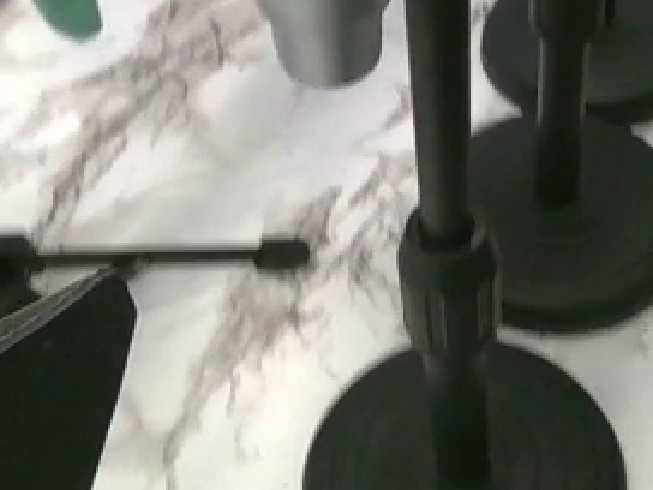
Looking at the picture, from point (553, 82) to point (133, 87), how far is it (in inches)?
9.27

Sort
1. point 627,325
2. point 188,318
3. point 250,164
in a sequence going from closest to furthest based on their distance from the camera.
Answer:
point 627,325 → point 188,318 → point 250,164

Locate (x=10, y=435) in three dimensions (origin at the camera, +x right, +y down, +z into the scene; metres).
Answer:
(-0.036, 0.022, 0.114)

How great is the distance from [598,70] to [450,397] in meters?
0.22

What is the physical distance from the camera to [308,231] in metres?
0.41

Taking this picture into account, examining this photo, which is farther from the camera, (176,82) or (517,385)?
(176,82)

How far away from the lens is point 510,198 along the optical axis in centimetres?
38.3

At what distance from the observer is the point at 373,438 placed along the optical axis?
33.1cm

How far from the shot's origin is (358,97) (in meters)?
0.45

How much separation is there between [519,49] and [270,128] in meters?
0.12

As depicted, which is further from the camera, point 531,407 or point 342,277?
point 342,277

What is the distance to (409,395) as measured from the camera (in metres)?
0.34

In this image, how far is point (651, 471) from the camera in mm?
320

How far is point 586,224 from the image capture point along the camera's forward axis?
0.37 meters

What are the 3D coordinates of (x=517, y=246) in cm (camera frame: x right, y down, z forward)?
(7.6, 0.0, 36.8)

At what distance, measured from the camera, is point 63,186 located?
1.444 feet

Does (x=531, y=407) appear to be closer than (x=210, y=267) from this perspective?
Yes

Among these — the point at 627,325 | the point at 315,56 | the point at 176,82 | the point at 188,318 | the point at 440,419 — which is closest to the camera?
the point at 315,56

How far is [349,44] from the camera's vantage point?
0.678 ft

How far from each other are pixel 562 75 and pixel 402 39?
171 millimetres

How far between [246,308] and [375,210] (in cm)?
7.0

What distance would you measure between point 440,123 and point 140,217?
26.7cm

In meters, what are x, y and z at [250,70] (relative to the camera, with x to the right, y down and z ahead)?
(-0.037, -0.087, 0.471)
